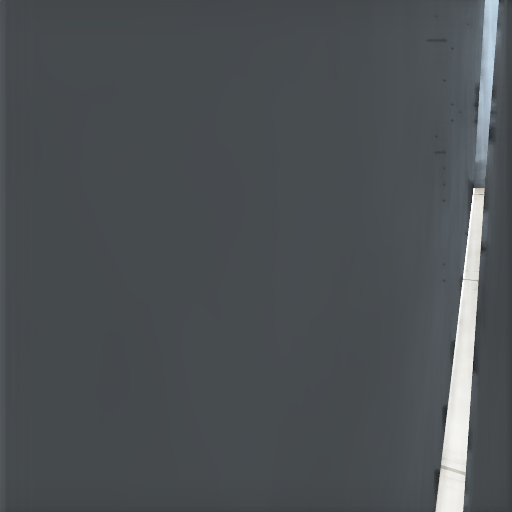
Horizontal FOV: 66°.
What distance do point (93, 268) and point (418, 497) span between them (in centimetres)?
65.8

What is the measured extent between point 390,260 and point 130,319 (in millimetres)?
230

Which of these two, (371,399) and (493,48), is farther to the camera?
(493,48)

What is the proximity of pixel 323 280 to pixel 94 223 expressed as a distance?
107mm

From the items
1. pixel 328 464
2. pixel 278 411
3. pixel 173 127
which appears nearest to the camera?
pixel 173 127

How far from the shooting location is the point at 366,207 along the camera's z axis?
203 mm

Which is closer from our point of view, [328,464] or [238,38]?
[238,38]

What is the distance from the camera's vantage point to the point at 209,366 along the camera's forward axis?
90 millimetres

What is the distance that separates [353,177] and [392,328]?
15.5 cm

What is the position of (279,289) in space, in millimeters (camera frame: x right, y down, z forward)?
(7, 10, 119)

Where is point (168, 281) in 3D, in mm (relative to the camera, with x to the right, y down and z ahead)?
(-17, 5, 76)

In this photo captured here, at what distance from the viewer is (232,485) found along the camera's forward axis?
0.336 ft

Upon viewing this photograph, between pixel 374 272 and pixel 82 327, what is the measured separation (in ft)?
0.64

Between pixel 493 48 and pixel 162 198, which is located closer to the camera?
pixel 162 198

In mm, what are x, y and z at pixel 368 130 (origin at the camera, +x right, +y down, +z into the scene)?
(57, -63, 197)

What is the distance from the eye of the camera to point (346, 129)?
0.546 ft

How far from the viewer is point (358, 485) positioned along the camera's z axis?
228 millimetres

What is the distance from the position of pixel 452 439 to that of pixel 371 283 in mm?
1153

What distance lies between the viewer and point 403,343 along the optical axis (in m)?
0.34

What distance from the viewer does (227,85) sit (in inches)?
3.51

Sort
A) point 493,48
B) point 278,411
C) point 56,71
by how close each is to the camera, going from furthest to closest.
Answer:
point 493,48, point 278,411, point 56,71

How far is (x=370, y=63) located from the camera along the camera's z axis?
19.2 centimetres

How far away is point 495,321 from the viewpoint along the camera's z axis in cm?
16.4
